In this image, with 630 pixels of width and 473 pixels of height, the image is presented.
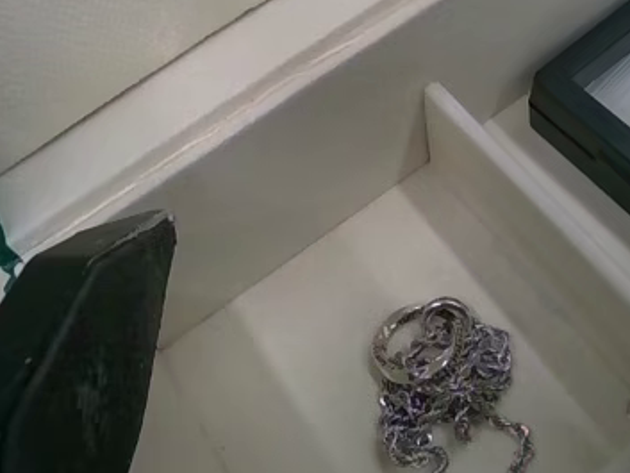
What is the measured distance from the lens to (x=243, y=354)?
0.17 metres

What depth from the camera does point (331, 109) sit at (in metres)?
0.14

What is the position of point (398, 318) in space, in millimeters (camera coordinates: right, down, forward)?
(20, 19, 164)

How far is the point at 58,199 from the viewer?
12.8 centimetres

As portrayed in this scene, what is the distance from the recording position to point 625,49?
0.16 metres

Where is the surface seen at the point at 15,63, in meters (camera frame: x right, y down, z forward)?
(-0.048, -0.028, 0.114)

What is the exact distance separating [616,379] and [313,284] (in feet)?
0.23

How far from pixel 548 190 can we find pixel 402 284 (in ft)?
0.14

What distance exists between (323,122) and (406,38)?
23mm

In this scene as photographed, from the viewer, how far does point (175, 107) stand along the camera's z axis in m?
0.13

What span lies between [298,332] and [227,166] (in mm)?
53

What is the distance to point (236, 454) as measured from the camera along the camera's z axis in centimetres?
16.6

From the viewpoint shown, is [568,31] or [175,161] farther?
[568,31]

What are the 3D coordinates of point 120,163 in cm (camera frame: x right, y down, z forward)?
(-3.5, -1.4, 13.0)

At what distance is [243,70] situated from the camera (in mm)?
132

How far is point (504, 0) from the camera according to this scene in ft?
0.46

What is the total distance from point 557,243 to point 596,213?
33 mm

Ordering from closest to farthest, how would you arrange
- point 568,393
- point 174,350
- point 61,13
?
point 61,13
point 568,393
point 174,350

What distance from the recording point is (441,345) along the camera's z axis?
0.16m

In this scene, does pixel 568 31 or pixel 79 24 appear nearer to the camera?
pixel 79 24

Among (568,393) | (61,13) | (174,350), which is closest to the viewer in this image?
(61,13)

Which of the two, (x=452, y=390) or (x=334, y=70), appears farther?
(x=452, y=390)

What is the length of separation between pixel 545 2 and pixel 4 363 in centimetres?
12.9
